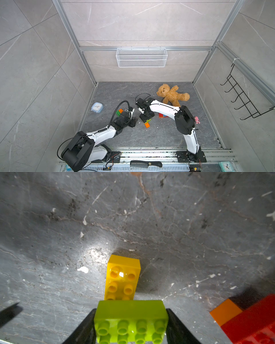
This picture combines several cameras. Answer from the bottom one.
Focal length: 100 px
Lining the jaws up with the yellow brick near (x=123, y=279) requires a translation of 1.0 centimetres left and 2.6 centimetres up.
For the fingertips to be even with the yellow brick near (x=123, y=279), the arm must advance 1.6 centimetres.
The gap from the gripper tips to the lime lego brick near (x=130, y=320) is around 1.0 centimetres.
